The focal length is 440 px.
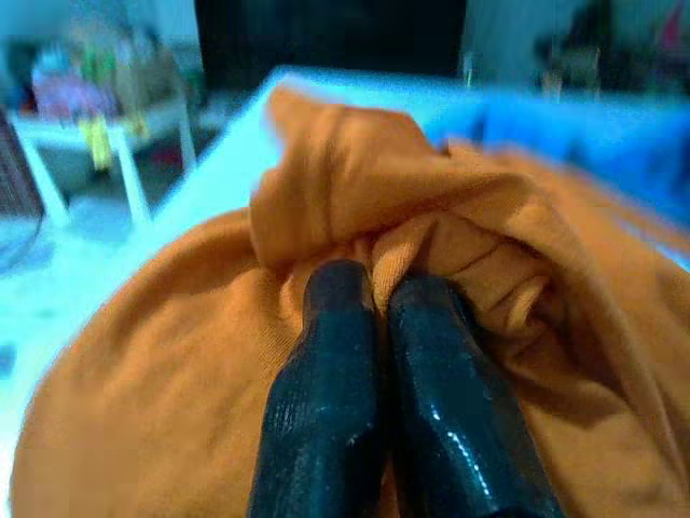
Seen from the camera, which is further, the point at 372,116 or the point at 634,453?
the point at 372,116

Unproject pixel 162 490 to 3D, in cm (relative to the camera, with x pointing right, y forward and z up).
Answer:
(-3.3, 7.7, -4.1)

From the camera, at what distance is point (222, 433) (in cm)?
8.2

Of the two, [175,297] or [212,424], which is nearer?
[212,424]

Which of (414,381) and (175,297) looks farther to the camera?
(175,297)

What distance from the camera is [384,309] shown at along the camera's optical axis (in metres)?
0.082

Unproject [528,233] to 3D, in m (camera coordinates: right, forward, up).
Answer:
(0.034, 0.082, 0.005)

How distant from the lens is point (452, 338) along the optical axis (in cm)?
6.8

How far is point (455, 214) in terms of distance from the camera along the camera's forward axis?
91 mm

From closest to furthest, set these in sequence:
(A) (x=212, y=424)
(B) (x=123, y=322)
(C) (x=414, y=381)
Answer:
1. (C) (x=414, y=381)
2. (A) (x=212, y=424)
3. (B) (x=123, y=322)

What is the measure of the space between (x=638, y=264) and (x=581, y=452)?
0.048 m

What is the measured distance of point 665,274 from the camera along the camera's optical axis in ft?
0.326

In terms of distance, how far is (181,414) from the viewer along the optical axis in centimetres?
8.6

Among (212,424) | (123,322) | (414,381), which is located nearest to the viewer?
(414,381)

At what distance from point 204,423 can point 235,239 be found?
0.050 metres

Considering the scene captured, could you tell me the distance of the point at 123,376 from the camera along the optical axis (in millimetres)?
94

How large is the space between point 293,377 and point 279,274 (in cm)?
5.5

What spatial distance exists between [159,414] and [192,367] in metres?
0.012

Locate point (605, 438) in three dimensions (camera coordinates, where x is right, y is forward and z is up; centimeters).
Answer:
(4.5, 7.7, -3.2)

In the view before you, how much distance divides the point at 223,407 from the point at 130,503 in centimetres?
2.2

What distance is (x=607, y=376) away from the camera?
0.082 meters

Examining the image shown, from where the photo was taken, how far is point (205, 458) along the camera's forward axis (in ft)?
0.258

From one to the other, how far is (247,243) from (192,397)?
0.044 meters
